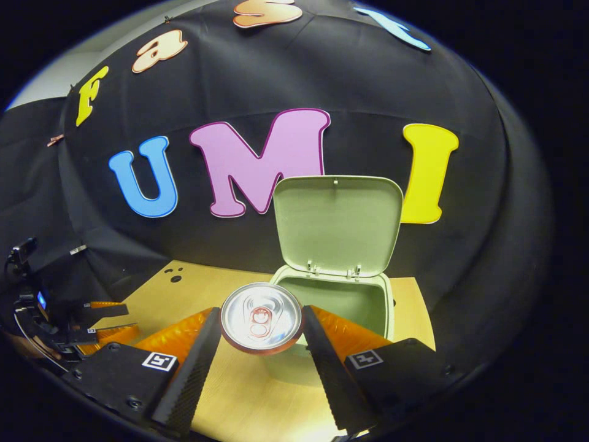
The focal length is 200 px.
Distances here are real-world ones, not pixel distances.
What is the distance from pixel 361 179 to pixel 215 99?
0.394 m

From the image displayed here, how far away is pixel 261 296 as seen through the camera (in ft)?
0.429

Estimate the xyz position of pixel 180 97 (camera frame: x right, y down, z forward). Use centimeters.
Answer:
(-27.0, -37.4, 35.6)

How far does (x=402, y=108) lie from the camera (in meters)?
0.321

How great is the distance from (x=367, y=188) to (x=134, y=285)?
114.0cm

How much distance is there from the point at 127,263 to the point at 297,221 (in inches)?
38.46

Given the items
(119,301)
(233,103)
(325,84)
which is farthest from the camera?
(119,301)

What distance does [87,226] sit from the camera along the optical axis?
54.6 cm

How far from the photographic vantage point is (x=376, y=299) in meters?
0.302

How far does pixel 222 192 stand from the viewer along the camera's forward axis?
503mm

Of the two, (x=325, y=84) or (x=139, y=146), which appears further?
(x=139, y=146)

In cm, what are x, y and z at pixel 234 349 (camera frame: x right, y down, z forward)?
(-14.1, 38.4, 40.3)

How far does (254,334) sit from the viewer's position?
0.366 ft

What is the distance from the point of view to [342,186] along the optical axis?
0.259 metres

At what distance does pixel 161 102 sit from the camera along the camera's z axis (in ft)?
1.178

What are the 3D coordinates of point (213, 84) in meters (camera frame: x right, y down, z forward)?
(-0.171, -0.378, 0.340)

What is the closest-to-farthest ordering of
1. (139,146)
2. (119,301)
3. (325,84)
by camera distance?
(325,84)
(139,146)
(119,301)

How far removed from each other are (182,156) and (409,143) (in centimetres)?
56.7

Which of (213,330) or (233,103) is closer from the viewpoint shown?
(213,330)

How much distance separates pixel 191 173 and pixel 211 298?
0.486 meters

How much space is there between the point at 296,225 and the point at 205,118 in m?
0.370

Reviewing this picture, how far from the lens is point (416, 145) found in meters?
0.353

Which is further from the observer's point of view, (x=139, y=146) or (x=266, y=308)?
(x=139, y=146)
